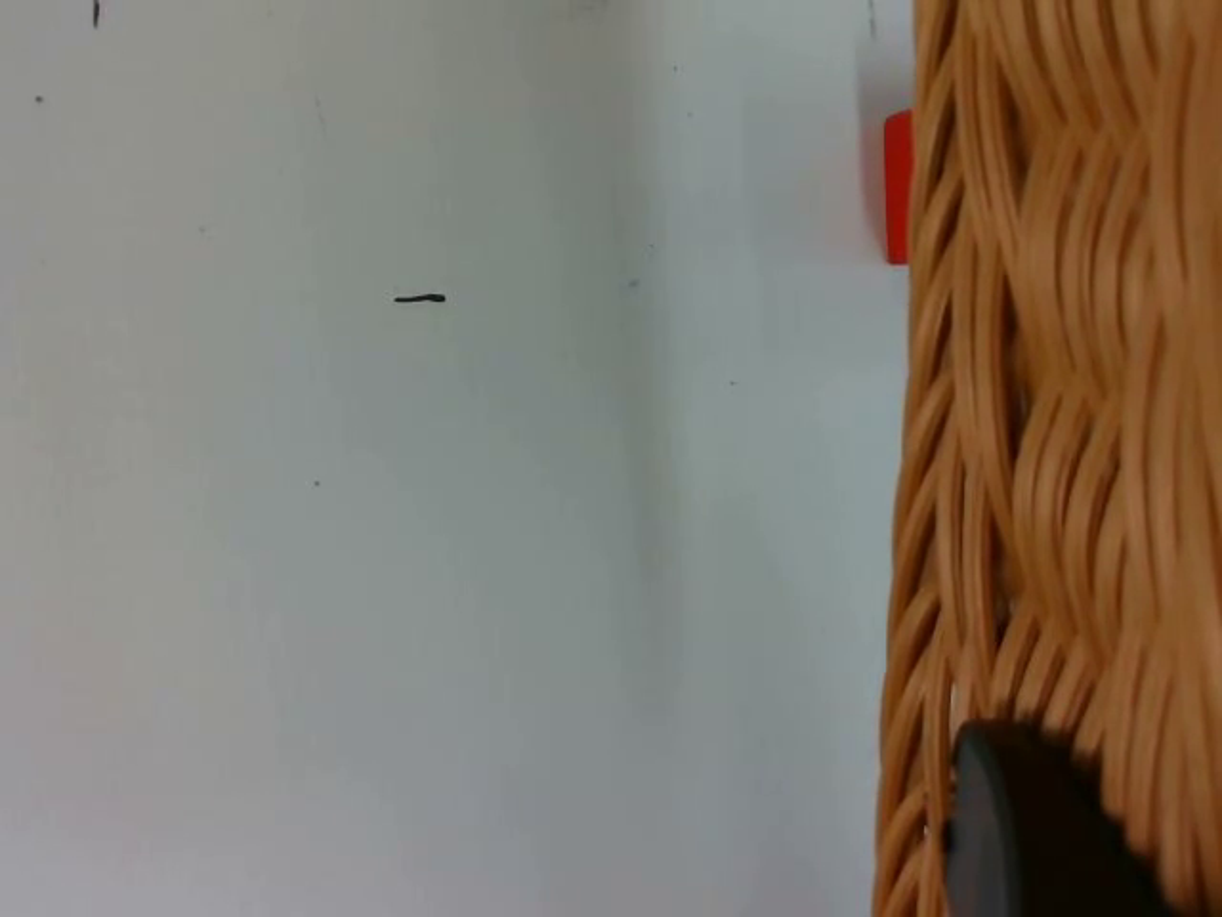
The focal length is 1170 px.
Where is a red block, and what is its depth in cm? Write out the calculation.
Position in the image: (898, 134)
Endpoints: (898, 113), (898, 262)
Size in pixels = 262 - 113 = 149 px
Actual size ≈ 4.9 cm
Depth = focal length * actual size / size in pixels = 1170 * 4.9 / 149 = 38.5 cm
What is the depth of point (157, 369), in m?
0.28
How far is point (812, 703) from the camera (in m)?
0.39
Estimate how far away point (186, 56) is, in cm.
28.1
